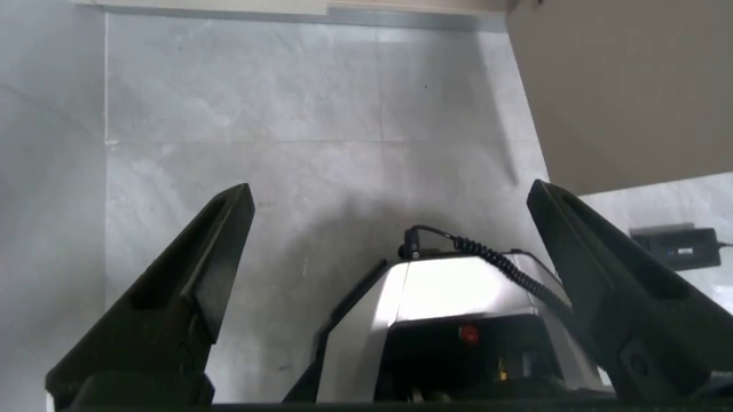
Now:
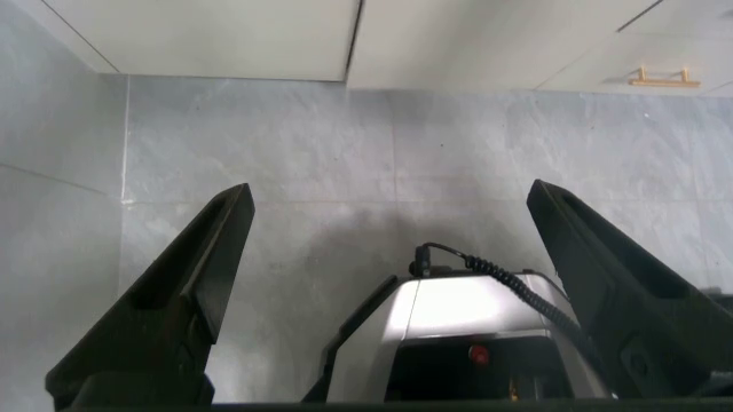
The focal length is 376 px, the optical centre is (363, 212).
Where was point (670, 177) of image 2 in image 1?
hidden
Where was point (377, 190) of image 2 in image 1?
[363, 130]
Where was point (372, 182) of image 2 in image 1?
[358, 122]
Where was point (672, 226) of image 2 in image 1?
hidden
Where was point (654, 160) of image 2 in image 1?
hidden
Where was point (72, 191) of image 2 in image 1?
[54, 120]
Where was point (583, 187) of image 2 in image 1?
hidden
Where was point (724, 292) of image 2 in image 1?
[697, 226]
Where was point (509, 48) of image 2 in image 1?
out of view
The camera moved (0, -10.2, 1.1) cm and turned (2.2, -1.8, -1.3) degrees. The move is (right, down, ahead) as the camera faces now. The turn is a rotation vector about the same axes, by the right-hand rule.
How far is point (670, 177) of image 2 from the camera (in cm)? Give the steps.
In image 1: hidden, so can't triangulate
Estimated depth ≈ 95.0 cm
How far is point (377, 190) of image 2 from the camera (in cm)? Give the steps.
In image 1: (363, 130)
Lens distortion: small
Corrected for the turn = (363, 130) rotated by (-2.2, 1.8, 1.3) degrees = (376, 145)
Parallax in y = 145 − 190 = -45 px
Pixels from centre = 145 − 212 = -67 px
Depth = (focal length × move down − pixels from centre × move ahead) ÷ parallax = (376 × (-10.2) − (-67) × 1.1) ÷ (-45) = (-3835.2 − (-73.7)) ÷ (-45) = -3761.5 ÷ (-45) = 83.6 cm
